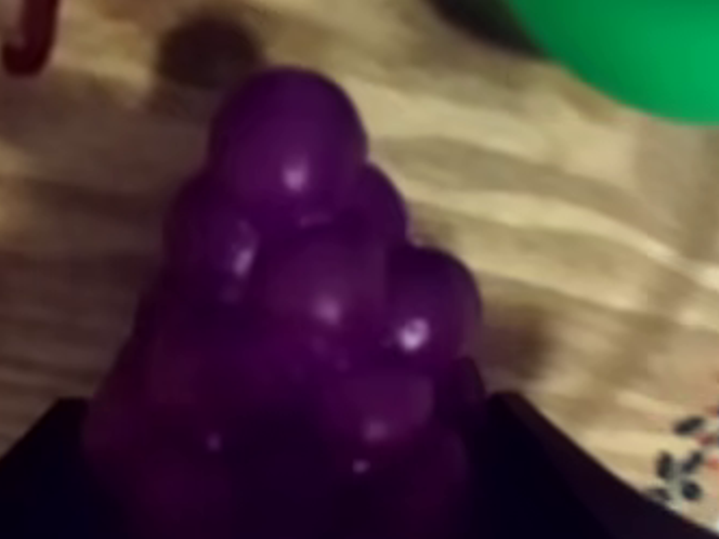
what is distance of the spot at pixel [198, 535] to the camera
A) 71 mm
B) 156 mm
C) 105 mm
C)

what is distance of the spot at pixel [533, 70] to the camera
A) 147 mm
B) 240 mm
A)

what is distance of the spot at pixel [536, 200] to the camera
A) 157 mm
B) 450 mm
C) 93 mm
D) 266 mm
A)

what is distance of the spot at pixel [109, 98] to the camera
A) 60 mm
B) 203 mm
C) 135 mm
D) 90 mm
C)

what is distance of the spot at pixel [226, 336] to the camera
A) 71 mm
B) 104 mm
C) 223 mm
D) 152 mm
B)

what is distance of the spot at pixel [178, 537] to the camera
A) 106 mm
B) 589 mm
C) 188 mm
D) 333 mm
A)

